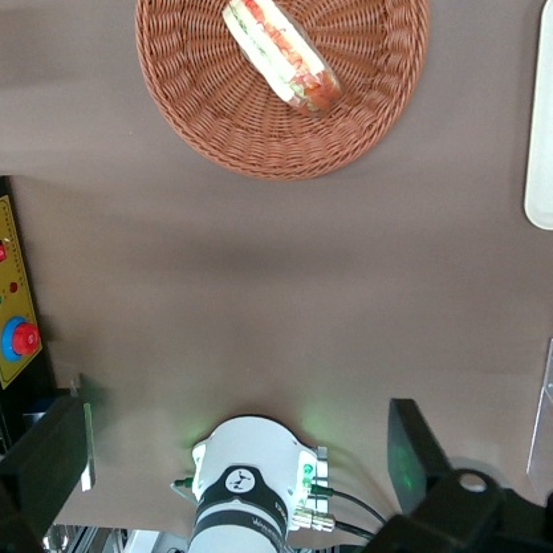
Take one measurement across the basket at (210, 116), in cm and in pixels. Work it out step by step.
Actual span ≈ 29.0 cm
Edges: (137, 48), (426, 48)
Apparent span = 426 - 137 = 289 px
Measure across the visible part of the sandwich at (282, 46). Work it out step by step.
Actual span ≈ 5.4 cm
Edges: (256, 68), (302, 31)
Apparent span = sqrt((302 - 256)^2 + (68 - 31)^2) = 59 px
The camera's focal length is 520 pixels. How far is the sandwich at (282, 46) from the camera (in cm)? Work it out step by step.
Distance from the camera = focal length * actual span / apparent span = 520 * 5.4 / 59 = 47.6 cm
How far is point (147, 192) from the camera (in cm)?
64.3
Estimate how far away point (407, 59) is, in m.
0.509
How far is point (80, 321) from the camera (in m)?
0.726
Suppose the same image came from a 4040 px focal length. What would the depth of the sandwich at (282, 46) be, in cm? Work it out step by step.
Distance from the camera = focal length * actual span / apparent span = 4040 * 5.4 / 59 = 369.8 cm
